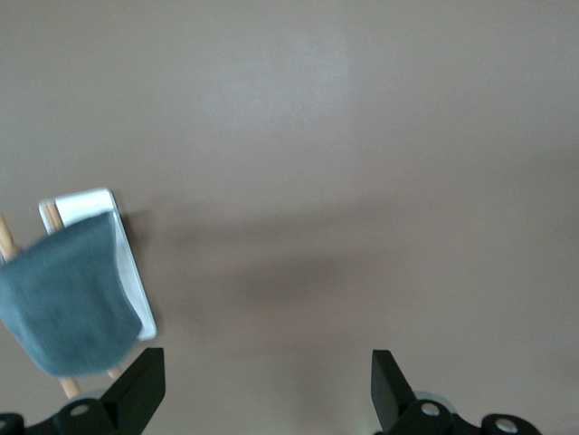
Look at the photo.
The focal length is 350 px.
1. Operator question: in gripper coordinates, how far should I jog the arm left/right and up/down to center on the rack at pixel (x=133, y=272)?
left by 0.231 m, then down by 0.047 m
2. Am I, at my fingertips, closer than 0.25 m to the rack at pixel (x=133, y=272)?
no
